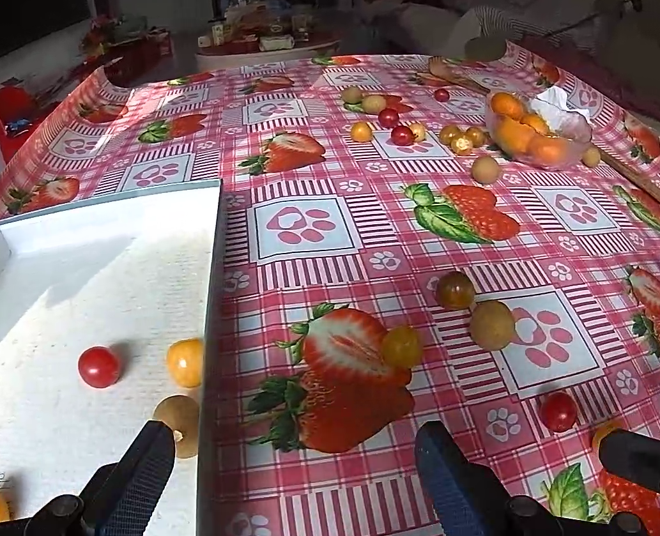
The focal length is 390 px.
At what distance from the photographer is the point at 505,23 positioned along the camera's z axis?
127.0 cm

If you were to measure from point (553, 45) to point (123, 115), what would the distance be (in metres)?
1.366

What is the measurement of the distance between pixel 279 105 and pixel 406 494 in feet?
1.472

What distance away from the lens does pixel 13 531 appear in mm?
49

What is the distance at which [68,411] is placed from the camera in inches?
6.45

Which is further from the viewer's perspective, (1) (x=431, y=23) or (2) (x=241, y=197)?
(1) (x=431, y=23)

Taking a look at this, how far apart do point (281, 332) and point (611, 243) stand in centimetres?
28.5

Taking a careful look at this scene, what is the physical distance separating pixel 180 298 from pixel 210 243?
5.4cm

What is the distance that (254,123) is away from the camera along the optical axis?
430mm

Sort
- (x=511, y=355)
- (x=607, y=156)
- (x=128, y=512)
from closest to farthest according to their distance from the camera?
(x=128, y=512) < (x=511, y=355) < (x=607, y=156)

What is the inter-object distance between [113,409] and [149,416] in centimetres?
2.2

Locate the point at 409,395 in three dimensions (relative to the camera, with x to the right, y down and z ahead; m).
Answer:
(0.040, 0.062, 0.184)

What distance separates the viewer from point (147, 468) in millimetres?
83

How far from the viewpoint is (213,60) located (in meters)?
1.661

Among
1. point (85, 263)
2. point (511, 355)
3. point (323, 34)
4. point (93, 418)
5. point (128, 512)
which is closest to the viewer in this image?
point (128, 512)

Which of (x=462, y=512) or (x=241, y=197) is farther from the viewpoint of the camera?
(x=241, y=197)

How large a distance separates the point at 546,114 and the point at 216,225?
41.1 cm

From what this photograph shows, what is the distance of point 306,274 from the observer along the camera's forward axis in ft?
0.801

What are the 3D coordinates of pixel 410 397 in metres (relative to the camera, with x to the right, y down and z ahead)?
(0.040, 0.062, 0.184)

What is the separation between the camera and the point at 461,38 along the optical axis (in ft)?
4.801

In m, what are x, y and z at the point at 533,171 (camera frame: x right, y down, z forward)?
(0.208, -0.104, 0.359)

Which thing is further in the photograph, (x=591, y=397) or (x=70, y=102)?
(x=70, y=102)

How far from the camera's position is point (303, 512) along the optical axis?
141mm
